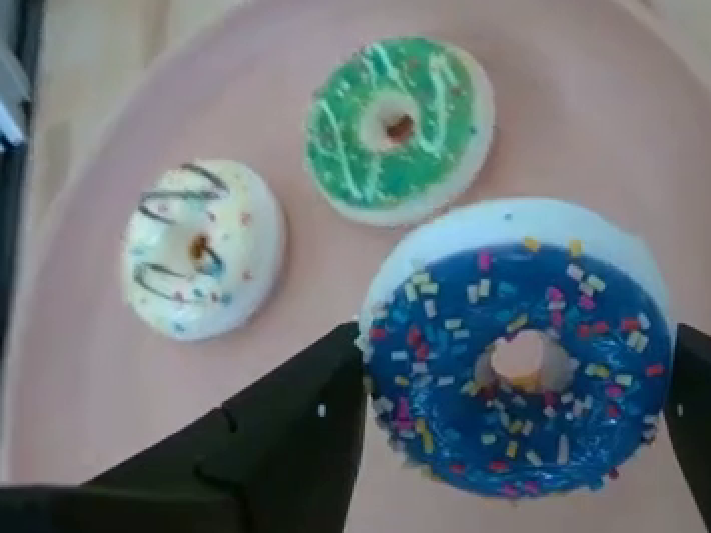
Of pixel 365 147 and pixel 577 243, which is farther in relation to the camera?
pixel 365 147

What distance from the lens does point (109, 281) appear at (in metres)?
0.19

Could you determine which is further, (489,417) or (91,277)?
(91,277)

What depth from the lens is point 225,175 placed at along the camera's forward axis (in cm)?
17.8

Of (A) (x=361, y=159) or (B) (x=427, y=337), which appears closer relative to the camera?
(B) (x=427, y=337)

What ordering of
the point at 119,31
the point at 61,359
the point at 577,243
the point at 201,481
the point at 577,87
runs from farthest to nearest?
the point at 119,31, the point at 61,359, the point at 577,87, the point at 577,243, the point at 201,481

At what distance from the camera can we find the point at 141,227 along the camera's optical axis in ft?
0.61

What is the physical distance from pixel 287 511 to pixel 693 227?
0.09 meters

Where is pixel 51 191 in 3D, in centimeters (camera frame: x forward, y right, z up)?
(24.9, -10.7, 2.7)

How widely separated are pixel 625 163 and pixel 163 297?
0.388ft

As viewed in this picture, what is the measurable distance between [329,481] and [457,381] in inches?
0.88

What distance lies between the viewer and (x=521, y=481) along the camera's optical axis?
9.6 cm

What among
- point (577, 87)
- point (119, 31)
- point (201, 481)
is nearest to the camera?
point (201, 481)

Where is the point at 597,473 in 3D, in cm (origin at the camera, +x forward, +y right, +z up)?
(9.3, 3.6, -3.1)

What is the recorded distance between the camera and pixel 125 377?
188mm

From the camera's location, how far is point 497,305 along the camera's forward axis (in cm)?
8.8

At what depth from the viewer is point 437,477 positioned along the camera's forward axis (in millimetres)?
100

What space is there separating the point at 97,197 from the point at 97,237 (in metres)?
0.01

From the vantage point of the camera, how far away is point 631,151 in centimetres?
13.0

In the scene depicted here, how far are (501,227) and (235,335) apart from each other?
10.7cm

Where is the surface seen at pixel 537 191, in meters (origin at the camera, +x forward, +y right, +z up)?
(0.145, 0.042, 0.017)

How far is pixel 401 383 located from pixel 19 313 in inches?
5.52

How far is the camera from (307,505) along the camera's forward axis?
0.08 meters
